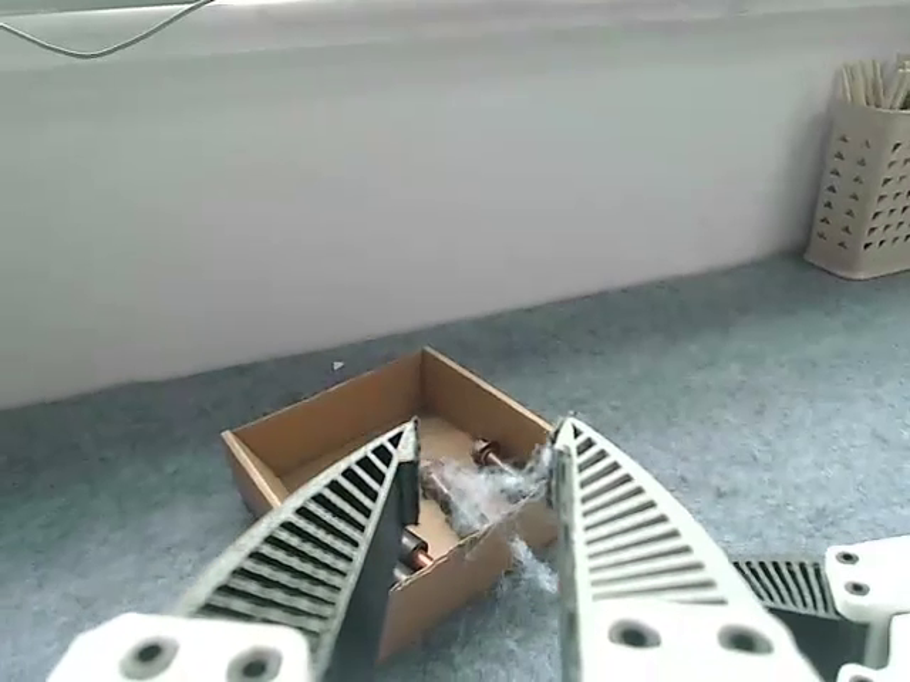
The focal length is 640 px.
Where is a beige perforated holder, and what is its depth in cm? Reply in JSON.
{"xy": [863, 186], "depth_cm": 59.1}
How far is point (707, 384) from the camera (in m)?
0.49
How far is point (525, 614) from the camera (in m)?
0.33
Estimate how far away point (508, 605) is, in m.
0.33
